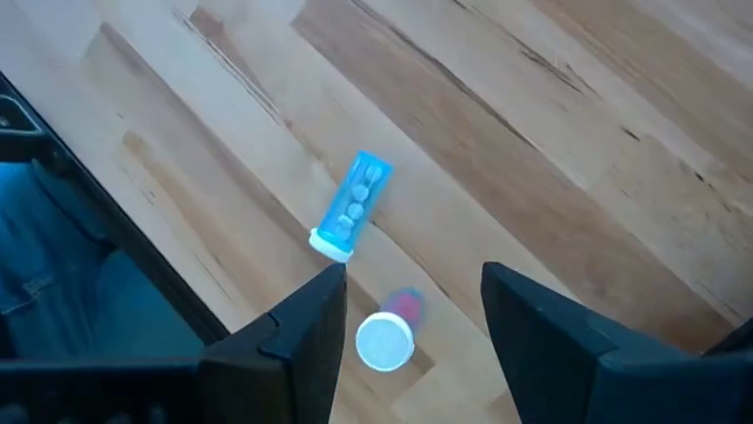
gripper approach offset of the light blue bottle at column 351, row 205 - 12.5 centimeters
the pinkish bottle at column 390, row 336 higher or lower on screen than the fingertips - lower
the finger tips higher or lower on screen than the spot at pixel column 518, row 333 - higher
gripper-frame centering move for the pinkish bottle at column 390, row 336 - 0.8 centimeters left, then 6.0 centimeters down
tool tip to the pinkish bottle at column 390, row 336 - 7.8 centimeters
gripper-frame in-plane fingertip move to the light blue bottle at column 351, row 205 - 3.1 centimeters left, then 2.3 centimeters down
